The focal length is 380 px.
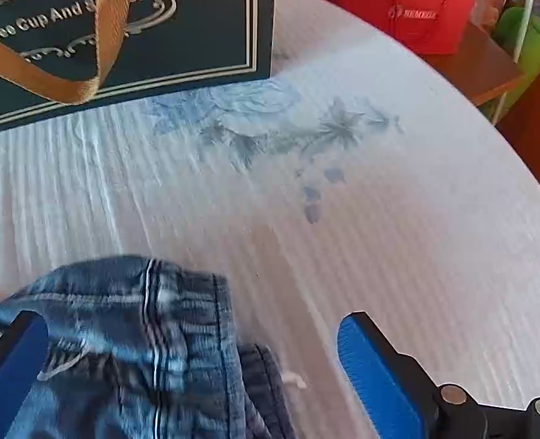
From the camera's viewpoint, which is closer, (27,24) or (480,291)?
(27,24)

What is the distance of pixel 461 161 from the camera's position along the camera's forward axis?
28.2cm

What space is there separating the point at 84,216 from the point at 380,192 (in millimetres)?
202

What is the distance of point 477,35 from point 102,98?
837mm

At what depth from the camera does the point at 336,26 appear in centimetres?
34.6

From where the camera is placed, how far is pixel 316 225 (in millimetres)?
244

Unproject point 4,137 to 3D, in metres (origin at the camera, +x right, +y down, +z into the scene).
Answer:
(-0.214, -0.068, 0.252)

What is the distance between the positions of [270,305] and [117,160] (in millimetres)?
145

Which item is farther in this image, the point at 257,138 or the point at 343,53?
the point at 343,53

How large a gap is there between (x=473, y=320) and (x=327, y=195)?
0.133 metres

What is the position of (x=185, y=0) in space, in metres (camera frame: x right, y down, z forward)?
(-0.049, -0.143, 0.216)

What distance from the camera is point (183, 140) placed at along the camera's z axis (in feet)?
0.866

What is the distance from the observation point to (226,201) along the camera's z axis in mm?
246

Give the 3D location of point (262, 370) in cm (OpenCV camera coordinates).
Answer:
(-0.1, 7.6, 18.3)

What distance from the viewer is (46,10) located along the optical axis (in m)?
0.180

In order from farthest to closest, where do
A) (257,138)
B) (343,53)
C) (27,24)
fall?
(343,53)
(257,138)
(27,24)

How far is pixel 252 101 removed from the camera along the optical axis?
11.30 inches

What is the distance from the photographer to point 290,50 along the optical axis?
32.0 centimetres

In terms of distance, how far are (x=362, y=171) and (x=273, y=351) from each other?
0.138 meters

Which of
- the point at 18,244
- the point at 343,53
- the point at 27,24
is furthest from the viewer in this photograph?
the point at 343,53

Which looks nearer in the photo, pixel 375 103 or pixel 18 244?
pixel 18 244

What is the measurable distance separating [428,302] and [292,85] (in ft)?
0.636

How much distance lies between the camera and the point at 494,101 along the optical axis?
0.690m
